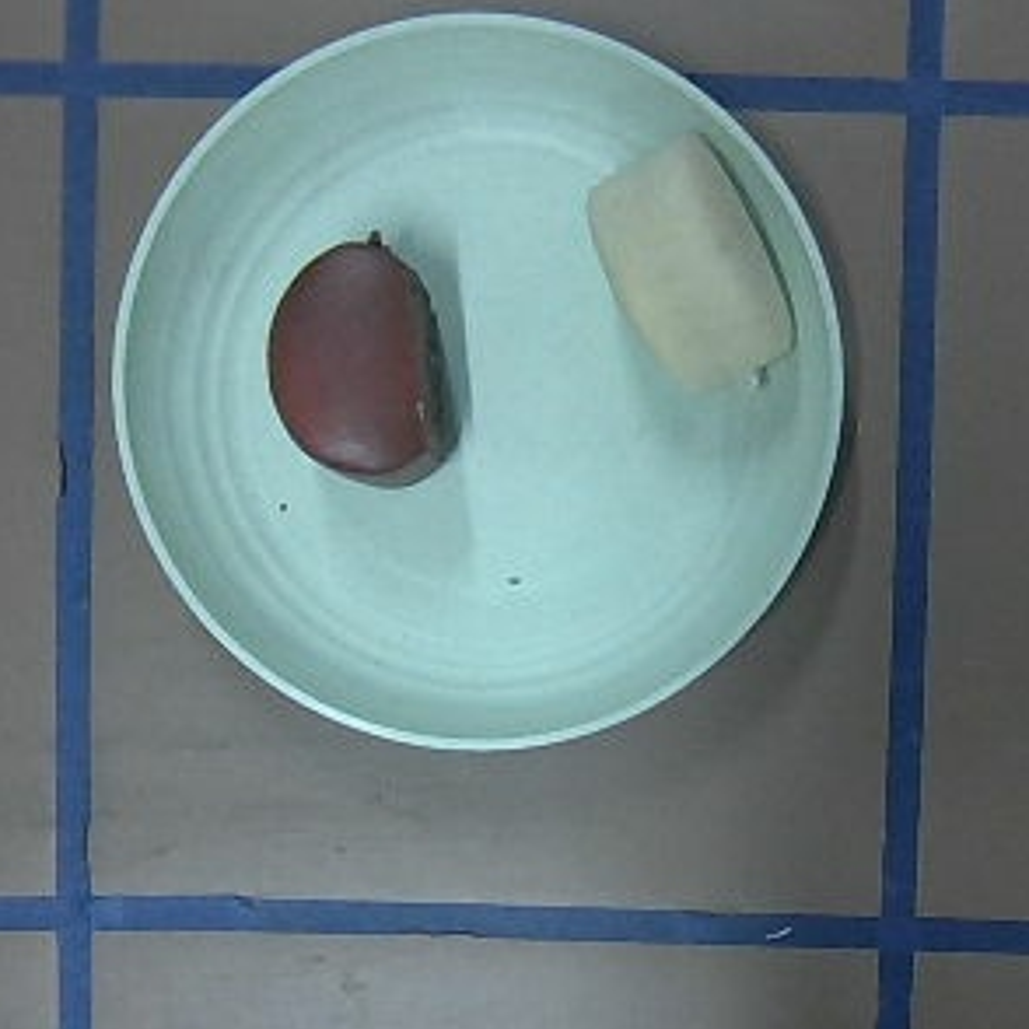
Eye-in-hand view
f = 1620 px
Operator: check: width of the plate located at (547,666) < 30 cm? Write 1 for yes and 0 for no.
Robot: 1
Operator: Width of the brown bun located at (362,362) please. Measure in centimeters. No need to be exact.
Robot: 5
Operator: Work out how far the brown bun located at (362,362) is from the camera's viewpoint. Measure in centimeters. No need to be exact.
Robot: 42
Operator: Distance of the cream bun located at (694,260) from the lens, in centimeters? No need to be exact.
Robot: 43
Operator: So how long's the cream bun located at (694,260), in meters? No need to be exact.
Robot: 0.07
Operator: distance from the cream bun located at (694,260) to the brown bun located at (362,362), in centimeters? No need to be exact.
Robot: 9
